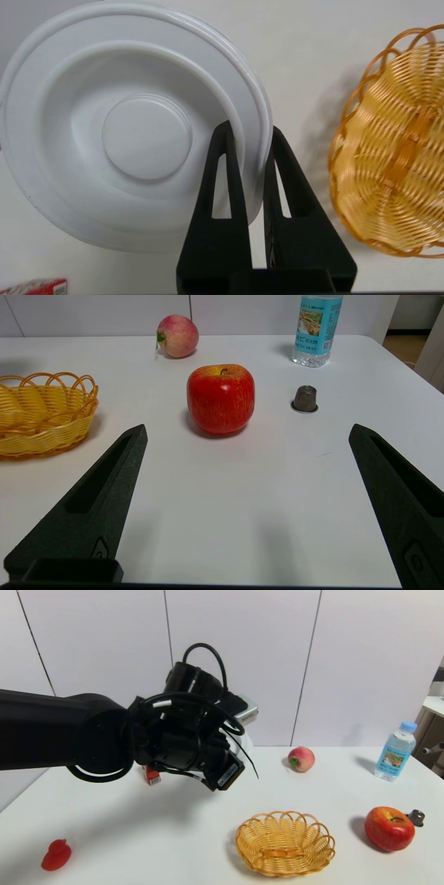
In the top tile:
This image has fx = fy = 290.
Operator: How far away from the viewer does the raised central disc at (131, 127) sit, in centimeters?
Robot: I'd say 17.8 cm.
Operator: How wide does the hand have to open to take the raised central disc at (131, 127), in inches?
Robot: Around 2.2 in, I'd say.
